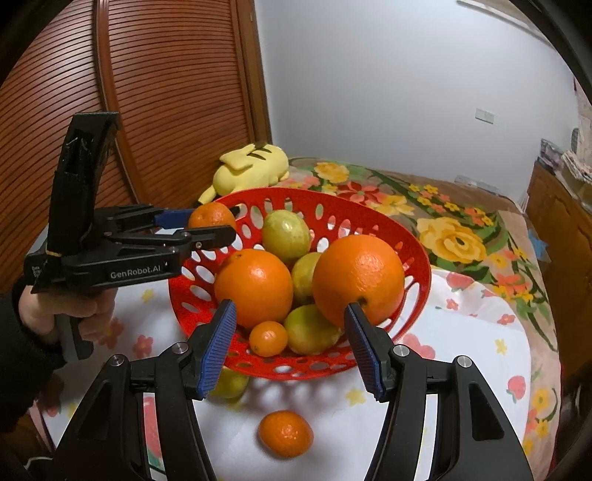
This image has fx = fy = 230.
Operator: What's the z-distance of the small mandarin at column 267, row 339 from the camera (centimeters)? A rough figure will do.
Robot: About 18 cm
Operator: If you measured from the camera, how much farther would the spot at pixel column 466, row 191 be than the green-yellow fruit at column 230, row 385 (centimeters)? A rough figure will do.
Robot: About 77 cm
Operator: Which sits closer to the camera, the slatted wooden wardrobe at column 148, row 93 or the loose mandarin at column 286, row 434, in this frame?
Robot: The loose mandarin
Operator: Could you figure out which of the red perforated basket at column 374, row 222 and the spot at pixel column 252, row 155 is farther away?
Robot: The spot at pixel column 252, row 155
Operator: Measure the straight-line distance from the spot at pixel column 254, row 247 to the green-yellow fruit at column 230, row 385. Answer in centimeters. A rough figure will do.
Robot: About 18 cm
